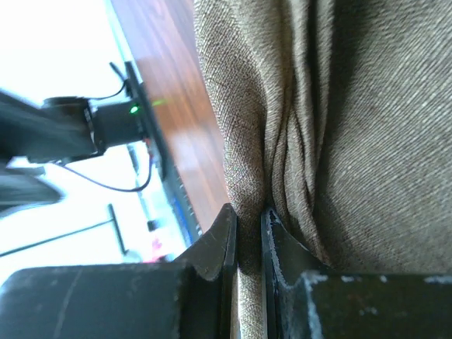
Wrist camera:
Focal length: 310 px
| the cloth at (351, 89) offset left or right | Right by 1.2 in. |
